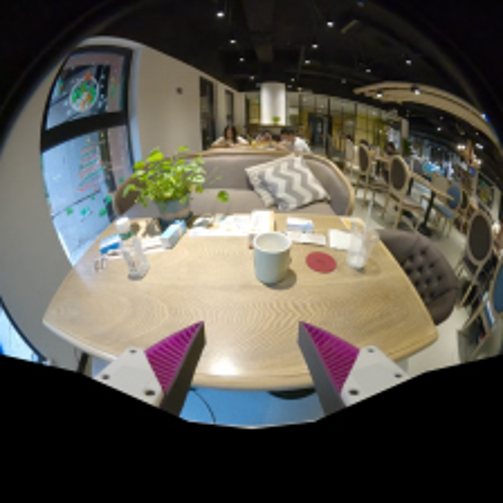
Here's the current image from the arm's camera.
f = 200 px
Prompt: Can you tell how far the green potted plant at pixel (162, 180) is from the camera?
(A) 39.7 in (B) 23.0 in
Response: B

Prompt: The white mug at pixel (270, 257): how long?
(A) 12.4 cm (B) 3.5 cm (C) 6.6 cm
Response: A

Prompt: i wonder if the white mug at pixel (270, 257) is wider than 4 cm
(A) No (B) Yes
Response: B

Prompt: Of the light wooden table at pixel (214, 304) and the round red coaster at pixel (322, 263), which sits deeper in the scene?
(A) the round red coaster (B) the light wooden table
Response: A

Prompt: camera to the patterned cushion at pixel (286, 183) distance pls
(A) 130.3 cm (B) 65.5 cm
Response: A

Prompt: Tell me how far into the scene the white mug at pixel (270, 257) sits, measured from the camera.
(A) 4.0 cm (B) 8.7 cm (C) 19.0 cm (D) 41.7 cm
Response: D

